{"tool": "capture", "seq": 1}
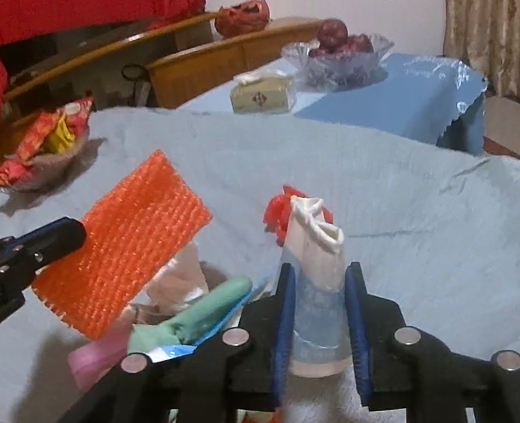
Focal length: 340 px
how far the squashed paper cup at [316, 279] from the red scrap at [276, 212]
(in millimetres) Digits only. 210
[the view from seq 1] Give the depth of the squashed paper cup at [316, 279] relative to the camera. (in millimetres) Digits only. 123
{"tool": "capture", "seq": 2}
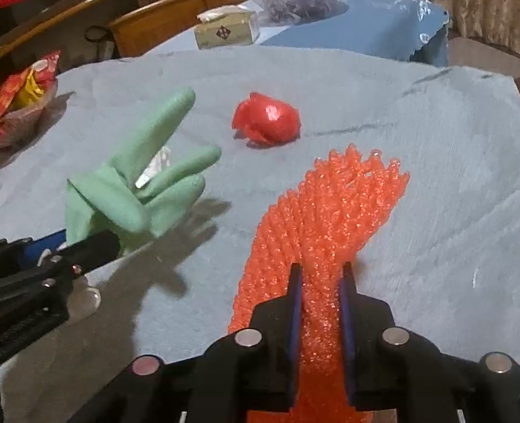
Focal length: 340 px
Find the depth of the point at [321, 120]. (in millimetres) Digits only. 345
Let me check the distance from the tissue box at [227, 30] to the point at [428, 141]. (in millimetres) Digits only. 473
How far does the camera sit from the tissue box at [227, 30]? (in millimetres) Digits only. 585
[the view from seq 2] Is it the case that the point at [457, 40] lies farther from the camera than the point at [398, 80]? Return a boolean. True
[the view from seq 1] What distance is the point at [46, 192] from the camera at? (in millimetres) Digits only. 594
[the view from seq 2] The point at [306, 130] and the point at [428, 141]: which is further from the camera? point at [306, 130]
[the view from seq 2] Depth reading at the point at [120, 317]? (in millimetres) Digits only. 233
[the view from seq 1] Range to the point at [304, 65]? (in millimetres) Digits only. 688
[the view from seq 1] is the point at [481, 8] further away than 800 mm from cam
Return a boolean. True
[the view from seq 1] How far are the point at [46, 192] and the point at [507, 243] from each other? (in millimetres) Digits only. 759
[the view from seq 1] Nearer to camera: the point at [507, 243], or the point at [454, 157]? point at [507, 243]
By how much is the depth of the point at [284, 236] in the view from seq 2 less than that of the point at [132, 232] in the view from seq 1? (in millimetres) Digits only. 51
